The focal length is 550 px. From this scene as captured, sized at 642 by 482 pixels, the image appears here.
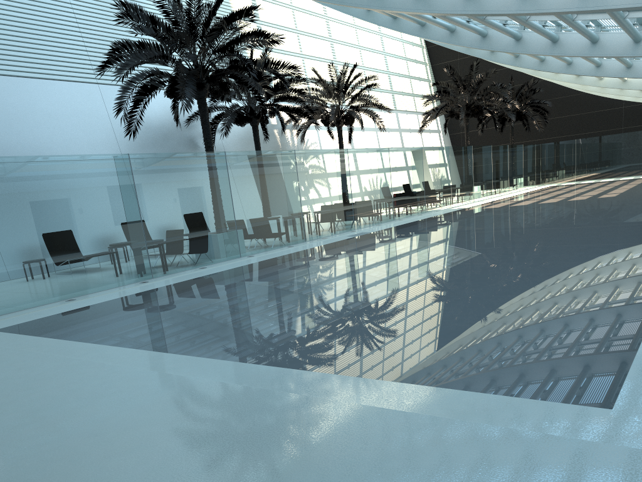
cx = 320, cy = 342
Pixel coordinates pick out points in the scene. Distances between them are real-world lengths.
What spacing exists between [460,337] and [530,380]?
1318 millimetres

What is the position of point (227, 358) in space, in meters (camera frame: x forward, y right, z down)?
(5.64, -0.97, 0.16)

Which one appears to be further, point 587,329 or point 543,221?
point 543,221

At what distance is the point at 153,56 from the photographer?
12738 millimetres

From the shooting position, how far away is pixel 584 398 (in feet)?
12.3

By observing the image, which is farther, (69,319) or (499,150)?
(499,150)

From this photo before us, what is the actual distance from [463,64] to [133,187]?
3491cm

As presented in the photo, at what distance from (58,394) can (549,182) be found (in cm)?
3803

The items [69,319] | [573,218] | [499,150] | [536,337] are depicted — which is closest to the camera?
[536,337]

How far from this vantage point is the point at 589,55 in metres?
13.8

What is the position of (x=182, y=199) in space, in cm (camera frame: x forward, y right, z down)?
(1262, -321, -330)

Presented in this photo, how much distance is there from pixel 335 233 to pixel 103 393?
1369 centimetres

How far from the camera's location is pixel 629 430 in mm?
3200

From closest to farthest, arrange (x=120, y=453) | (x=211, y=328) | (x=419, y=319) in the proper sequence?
(x=120, y=453)
(x=419, y=319)
(x=211, y=328)

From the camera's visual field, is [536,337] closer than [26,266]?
Yes

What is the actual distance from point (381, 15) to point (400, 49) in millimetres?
22699

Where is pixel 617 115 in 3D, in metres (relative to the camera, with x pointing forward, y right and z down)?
(34.52, 18.75, -14.32)

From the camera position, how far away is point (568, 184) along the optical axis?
34.2 m

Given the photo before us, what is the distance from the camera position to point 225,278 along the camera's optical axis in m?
11.3

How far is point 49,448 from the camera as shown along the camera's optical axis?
382cm

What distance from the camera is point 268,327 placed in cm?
670

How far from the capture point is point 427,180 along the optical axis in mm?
22913

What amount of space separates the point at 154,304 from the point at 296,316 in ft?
10.6
